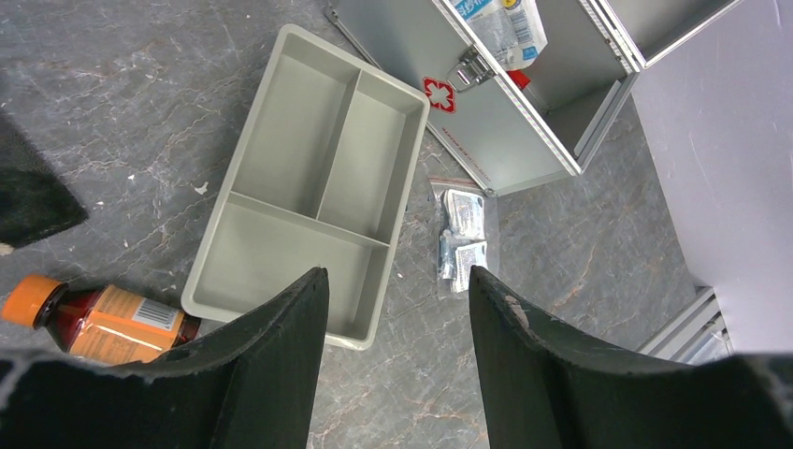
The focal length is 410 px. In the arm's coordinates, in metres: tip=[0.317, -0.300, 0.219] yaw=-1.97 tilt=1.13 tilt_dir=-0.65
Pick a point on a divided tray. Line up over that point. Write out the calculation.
Divided tray: at (300, 116)
Going straight down, the gripper lands at: (283, 290)
Error right in the picture ~ 0.006 m
Error up in the picture ~ 0.150 m
Picture right, in the arm's axes = (cos(yaw), sin(yaw)) = (cos(-1.97), sin(-1.97)) = (-0.389, -0.921)
Picture up, in the arm's axes = (-sin(yaw), cos(yaw)) = (0.921, -0.389)
Move = error right * picture right + error up * picture up = 0.006 * (-0.389, -0.921) + 0.150 * (0.921, -0.389) = (0.136, -0.064) m
New position = tip + move = (0.317, -0.300) + (0.136, -0.064) = (0.453, -0.364) m
Distance to move = sqrt(0.136**2 + (-0.064)**2) = 0.150 m
Lined up already (within 0.02 m)? 0.150 >= 0.02, so no
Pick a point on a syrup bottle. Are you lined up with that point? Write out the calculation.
Syrup bottle: at (103, 323)
Going straight down, the gripper lands at: (283, 290)
Error right in the picture ~ -0.113 m
Error up in the picture ~ -0.021 m
Picture right, in the arm's axes = (cos(yaw), sin(yaw)) = (cos(-1.97), sin(-1.97)) = (-0.389, -0.921)
Picture up, in the arm's axes = (-sin(yaw), cos(yaw)) = (0.921, -0.389)
Move = error right * picture right + error up * picture up = -0.113 * (-0.389, -0.921) + (-0.021) * (0.921, -0.389) = (0.025, 0.112) m
New position = tip + move = (0.317, -0.300) + (0.025, 0.112) = (0.342, -0.188) m
Distance to move = sqrt(0.025**2 + 0.112**2) = 0.115 m
Lined up (within 0.02 m)? 0.115 >= 0.02, so no
